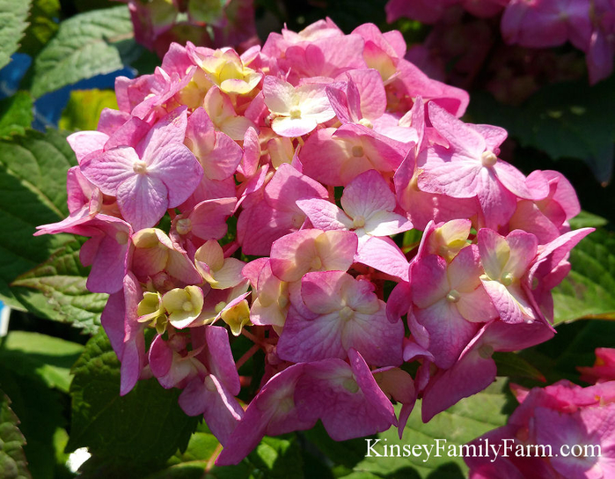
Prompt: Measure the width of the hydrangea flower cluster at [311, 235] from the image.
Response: 141 millimetres, roughly.

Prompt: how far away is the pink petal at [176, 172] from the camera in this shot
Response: Looks like 254 millimetres.

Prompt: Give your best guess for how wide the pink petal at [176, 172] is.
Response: That'd be about 16 millimetres.

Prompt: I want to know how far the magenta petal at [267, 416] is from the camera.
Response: 255 millimetres, roughly.

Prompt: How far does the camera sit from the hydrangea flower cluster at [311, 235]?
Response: About 243 millimetres from the camera.

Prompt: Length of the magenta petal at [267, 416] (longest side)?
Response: I'd guess 36 millimetres.

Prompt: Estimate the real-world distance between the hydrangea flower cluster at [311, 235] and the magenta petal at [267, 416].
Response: Close to 54 millimetres.

